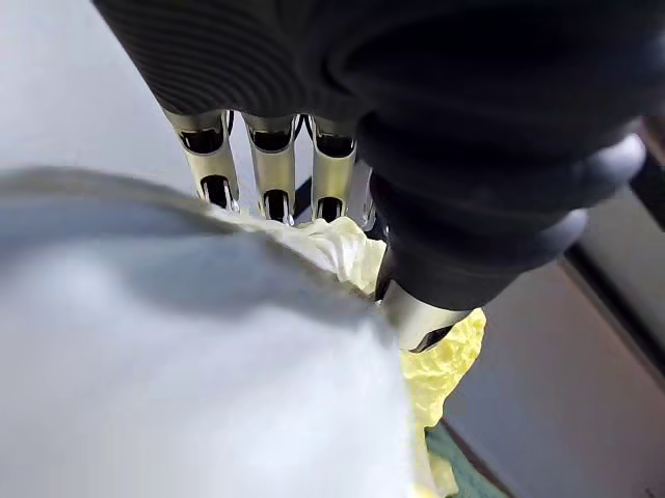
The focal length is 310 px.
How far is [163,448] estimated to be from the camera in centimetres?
7.3

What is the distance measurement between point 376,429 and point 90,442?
7.1cm

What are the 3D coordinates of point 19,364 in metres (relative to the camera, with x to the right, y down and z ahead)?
(-0.078, 0.026, 0.077)

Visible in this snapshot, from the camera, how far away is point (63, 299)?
0.088m

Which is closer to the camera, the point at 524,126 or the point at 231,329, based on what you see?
the point at 524,126

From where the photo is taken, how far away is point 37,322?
83 mm

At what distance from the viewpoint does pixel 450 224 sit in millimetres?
66

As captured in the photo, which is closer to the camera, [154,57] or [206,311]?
[154,57]

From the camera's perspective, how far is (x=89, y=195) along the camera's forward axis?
0.113m

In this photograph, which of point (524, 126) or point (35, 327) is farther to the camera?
point (35, 327)

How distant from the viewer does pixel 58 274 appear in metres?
0.091

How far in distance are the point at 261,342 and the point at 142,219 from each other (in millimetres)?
64

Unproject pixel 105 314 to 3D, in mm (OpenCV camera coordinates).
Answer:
(-65, 15, 87)

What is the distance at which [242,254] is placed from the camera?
0.362 feet

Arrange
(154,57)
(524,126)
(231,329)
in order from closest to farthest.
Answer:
(524,126)
(154,57)
(231,329)

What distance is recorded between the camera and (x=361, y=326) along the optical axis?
103 mm

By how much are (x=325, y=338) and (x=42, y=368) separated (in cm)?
7.1

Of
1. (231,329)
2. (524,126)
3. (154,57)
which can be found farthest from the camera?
(231,329)

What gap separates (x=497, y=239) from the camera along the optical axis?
0.065 m

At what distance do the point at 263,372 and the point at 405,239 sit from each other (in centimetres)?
5.3

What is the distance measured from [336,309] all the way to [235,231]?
48 mm

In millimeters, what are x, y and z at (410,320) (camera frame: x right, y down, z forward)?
(21, 18, 94)

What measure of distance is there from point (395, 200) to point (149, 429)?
78 mm
